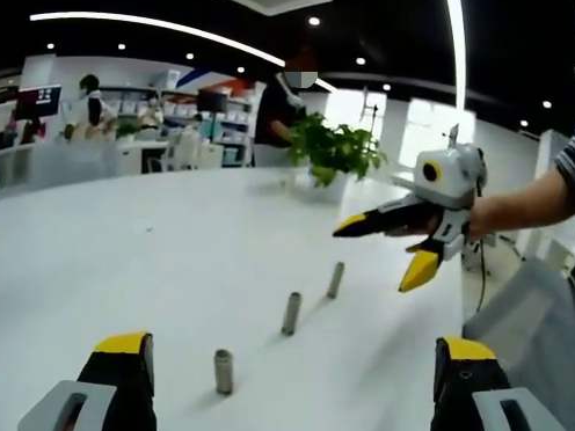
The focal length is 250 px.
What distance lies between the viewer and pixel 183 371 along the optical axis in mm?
189

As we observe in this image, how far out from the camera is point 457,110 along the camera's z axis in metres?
3.59

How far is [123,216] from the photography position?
20.28 inches

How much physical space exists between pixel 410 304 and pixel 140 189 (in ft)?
2.82

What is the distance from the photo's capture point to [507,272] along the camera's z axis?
7.311ft

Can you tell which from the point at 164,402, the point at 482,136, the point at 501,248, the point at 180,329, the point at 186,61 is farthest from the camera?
the point at 186,61

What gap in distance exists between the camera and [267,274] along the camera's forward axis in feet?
1.28

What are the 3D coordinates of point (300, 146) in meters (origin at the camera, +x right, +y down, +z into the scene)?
(0.048, -0.256, 0.888)

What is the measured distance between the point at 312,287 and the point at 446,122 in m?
4.97

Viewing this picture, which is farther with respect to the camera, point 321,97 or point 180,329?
point 321,97

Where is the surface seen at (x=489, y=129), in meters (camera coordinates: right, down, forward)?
(3.865, -1.735, 3.328)

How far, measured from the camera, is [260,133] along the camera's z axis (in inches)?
60.13

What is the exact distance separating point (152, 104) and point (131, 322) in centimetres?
510.4

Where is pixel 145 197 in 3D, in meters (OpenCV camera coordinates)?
(-0.441, -0.059, 0.671)

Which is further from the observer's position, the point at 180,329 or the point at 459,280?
the point at 459,280

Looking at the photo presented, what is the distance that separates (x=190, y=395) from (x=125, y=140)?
3399 mm

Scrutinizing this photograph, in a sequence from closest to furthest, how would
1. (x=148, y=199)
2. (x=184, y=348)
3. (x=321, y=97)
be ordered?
(x=184, y=348)
(x=148, y=199)
(x=321, y=97)

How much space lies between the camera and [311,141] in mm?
863

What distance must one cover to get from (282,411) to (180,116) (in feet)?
17.43

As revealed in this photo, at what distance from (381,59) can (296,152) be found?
408.5 cm

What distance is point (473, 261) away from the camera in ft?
8.20

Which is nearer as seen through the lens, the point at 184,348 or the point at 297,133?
the point at 184,348

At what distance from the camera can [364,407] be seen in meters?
0.17
